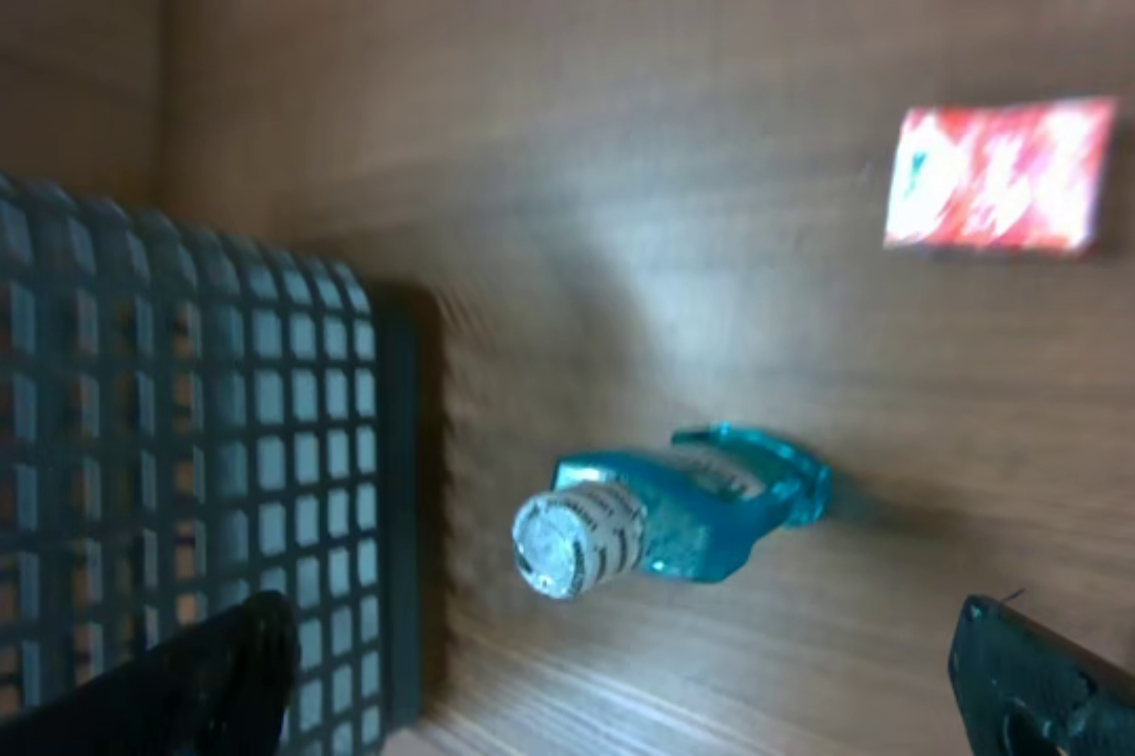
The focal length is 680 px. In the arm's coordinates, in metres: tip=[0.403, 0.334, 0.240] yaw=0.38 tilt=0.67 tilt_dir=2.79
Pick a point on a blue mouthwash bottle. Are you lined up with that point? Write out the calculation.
Blue mouthwash bottle: pixel (665, 511)
Spot straight below the gripper: (905, 452)
Error right in the image ≈ -0.053 m
Error up in the image ≈ -0.010 m
Image right, in the arm's axes = (cos(yaw), sin(yaw)) = (cos(0.38), sin(0.38)) = (0.929, 0.371)
Image up, in the arm's axes = (-sin(yaw), cos(yaw)) = (-0.371, 0.929)
Move = error right × image right + error up × image up = -0.053 × (0.929, 0.371) + (-0.010) × (-0.371, 0.929) = (-0.046, -0.029) m
New position = tip + move = (0.403, 0.334) + (-0.046, -0.029) = (0.357, 0.305) m
Length of the move = √((-0.046)² + (-0.029)²) = 0.054 m
Lined up (within 0.02 m)? 0.054 ≥ 0.02, so no
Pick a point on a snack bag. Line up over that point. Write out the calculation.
Snack bag: pixel (997, 175)
Spot straight below the gripper: (905, 452)
Error right in the image ≈ 0.039 m
Error up in the image ≈ 0.113 m
Image right, in the arm's axes = (cos(yaw), sin(yaw)) = (cos(0.38), sin(0.38)) = (0.929, 0.371)
Image up, in the arm's axes = (-sin(yaw), cos(yaw)) = (-0.371, 0.929)
Move = error right × image right + error up × image up = 0.039 × (0.929, 0.371) + 0.113 × (-0.371, 0.929) = (-0.006, 0.119) m
New position = tip + move = (0.403, 0.334) + (-0.006, 0.119) = (0.397, 0.453) m
Length of the move = √((-0.006)² + 0.119²) = 0.119 m
Lined up to begin with (within 0.02 m)? 0.119 ≥ 0.02, so no
